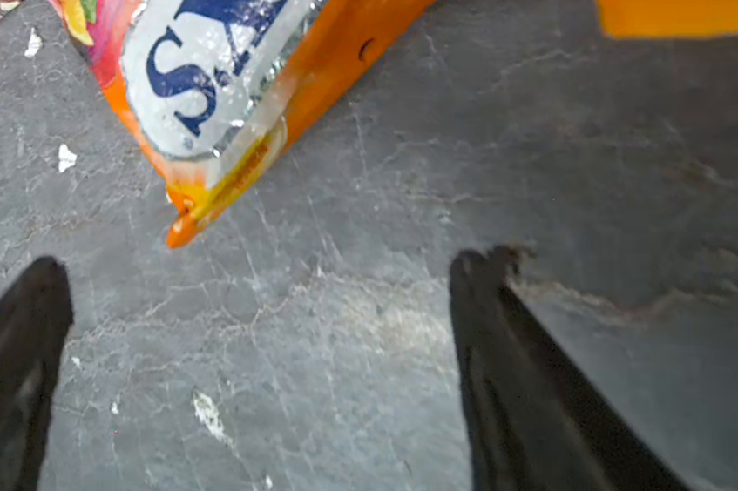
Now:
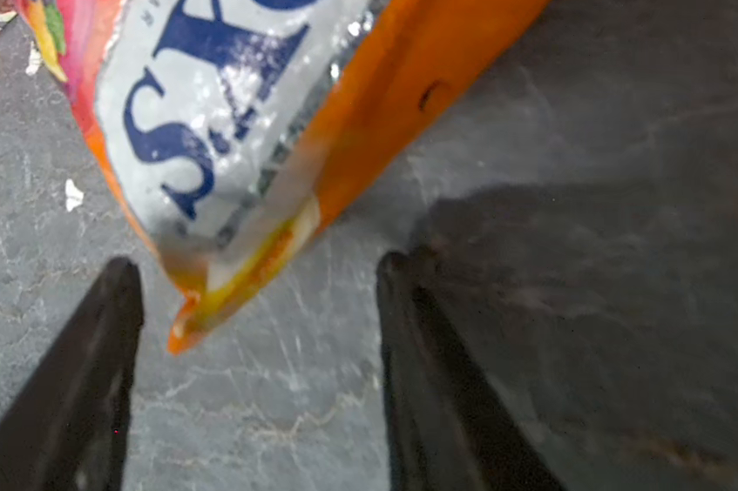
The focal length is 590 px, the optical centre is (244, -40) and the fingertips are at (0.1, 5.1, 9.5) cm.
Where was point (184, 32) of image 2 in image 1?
[200, 0]
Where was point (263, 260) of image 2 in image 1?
[244, 168]
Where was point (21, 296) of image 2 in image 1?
[7, 253]
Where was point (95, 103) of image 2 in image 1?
[120, 57]
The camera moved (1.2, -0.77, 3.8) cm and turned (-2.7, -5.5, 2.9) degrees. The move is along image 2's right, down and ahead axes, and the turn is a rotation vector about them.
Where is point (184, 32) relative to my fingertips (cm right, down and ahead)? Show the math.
In image 1: (200, 0)
Lens distortion: small
With the camera's turn undone = (200, 0) rotated by (2.7, 5.5, -2.9) degrees = (258, -27)
Disparity in x = 258 - 184 = 74 px
Pixels from centre = 258 - 244 = 14 px
Depth = (focal length · move right - pixels from centre · move ahead) / disparity = (590 · 1.2 - 14 · 3.8) / 74 = (708 - 53.2) / 74 = 654.8 / 74 = 8.8 cm
Right of the camera = (x - centre x) · depth / focal length = (184 - 244) · 8.8 / 590 = -0.9 cm
Down from the camera = (y - centre y) · depth / focal length = (32 - (-40)) · 8.8 / 590 = 1.1 cm
From the fingertips = (right, down, depth) - fingertips = (-0.9, 1.1, 8.8) - (0.1, 5.1, 9.5) = (-1.0, -4.0, -0.7) cm
Is that point where the fingertips would close? no
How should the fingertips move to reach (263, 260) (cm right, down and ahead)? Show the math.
In image 1: (244, 168)
Lens distortion: small
With the camera's turn undone = (244, 168) rotated by (2.7, 5.5, -2.9) degrees = (310, 137)
Disparity in y = 137 - 260 = -123 px
Pixels from centre = 137 - (-40) = 177 px
Depth = (focal length · move down - pixels from centre · move ahead) / disparity = (590 · (-0.77) - 177 · 3.8) / (-123) = (-454.3 - 672.6) / (-123) = -1126.9 / (-123) = 9.2 cm
Right of the camera ≈ 0.3 cm
Down from the camera ≈ 4.4 cm
From the fingertips = (right, down, depth) - fingertips = (0.3, 4.4, 9.2) - (0.1, 5.1, 9.5) = (0.2, -0.7, -0.3) cm
Is that point where the fingertips would close? yes
